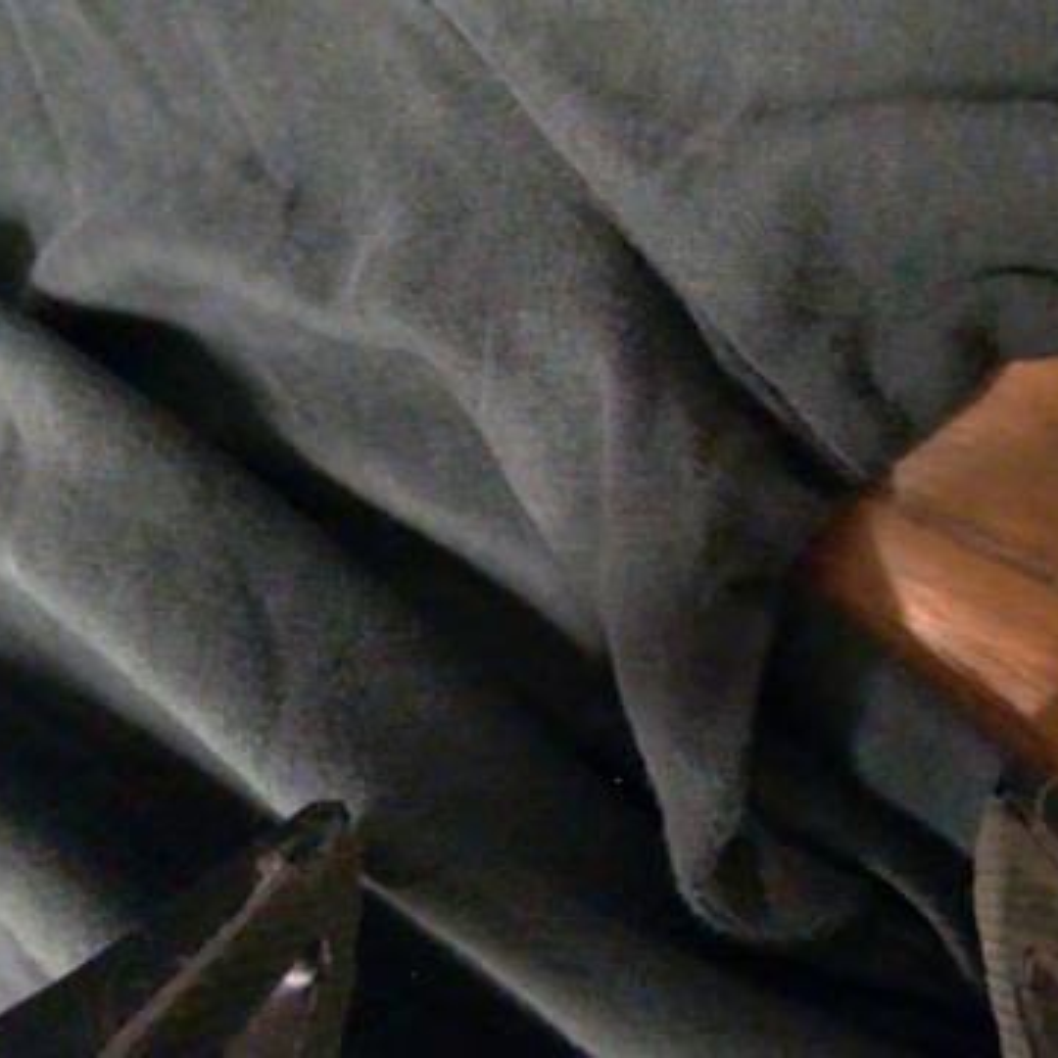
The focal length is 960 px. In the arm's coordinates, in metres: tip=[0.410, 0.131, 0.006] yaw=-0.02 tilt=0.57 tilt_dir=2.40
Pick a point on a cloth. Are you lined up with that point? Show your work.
Cloth: pixel (339, 348)
Spot straight below the gripper: (690, 848)
Gap right in the picture ~ -0.053 m
Gap up in the picture ~ 0.056 m
Picture right, in the arm's axes = (cos(yaw), sin(yaw)) = (cos(-0.02), sin(-0.02)) = (1.000, -0.020)
Picture up, in the arm's axes = (-sin(yaw), cos(yaw)) = (0.020, 1.000)
Move = gap right * picture right + gap up * picture up = -0.053 * (1.000, -0.020) + 0.056 * (0.020, 1.000) = (-0.052, 0.057) m
New position = tip + move = (0.410, 0.131) + (-0.052, 0.057) = (0.358, 0.188) m
Distance to move = sqrt((-0.052)**2 + 0.057**2) = 0.077 m
Lined up (within 0.02 m)? 0.077 >= 0.02, so no
